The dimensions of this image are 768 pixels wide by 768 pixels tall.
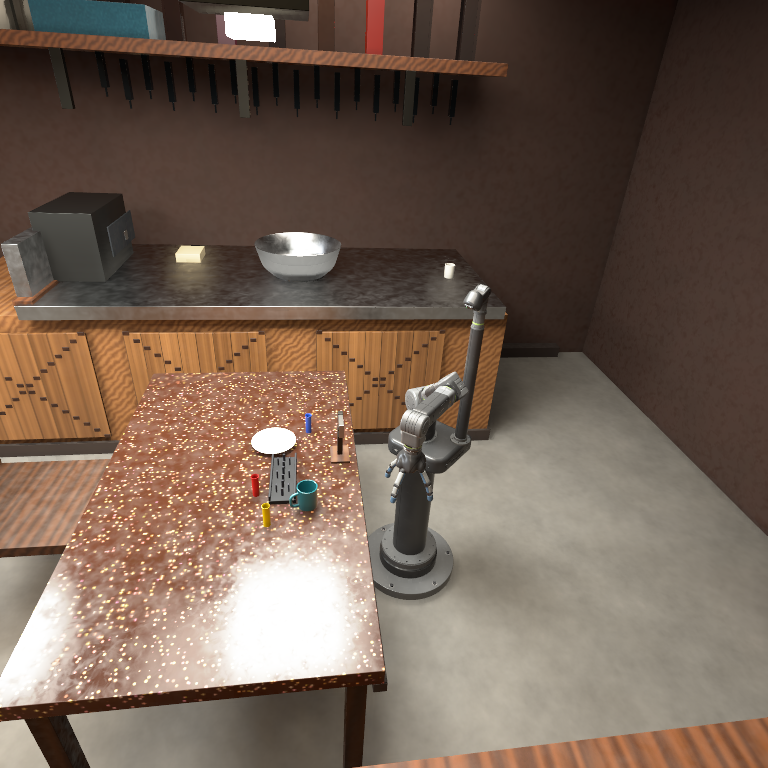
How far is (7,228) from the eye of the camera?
3.891 meters

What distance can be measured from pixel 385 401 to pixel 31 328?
6.898 feet

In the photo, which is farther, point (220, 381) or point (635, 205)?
point (635, 205)

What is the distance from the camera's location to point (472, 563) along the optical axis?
2.772 m

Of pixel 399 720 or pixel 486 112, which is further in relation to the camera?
pixel 486 112

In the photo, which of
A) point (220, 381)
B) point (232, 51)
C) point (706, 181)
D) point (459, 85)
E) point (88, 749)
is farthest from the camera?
point (459, 85)

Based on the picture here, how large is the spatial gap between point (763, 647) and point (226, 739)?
2415 mm

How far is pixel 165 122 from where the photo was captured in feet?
12.070

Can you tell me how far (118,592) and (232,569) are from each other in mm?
335

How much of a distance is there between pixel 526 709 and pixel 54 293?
3.193 m

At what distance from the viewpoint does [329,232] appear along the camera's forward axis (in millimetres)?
4212

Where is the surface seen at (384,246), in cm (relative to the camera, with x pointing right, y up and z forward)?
(0.4, 114.0, 432.8)

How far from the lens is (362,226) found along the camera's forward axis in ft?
13.852

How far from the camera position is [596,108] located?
4001 mm

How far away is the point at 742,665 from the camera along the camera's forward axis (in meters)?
2.352

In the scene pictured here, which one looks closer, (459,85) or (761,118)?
(761,118)

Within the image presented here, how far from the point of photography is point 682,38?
144.60 inches

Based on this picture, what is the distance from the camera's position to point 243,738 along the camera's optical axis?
198.5 cm

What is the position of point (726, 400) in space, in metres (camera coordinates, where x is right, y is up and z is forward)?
(2.196, -0.106, 3.346)

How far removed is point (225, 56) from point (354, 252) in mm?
1497

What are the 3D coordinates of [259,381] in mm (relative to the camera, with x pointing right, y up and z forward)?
(-649, 13, 2722)

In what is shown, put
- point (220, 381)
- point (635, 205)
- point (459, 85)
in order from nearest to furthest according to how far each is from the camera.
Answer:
point (220, 381)
point (459, 85)
point (635, 205)

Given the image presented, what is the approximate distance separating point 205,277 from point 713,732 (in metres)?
3.226
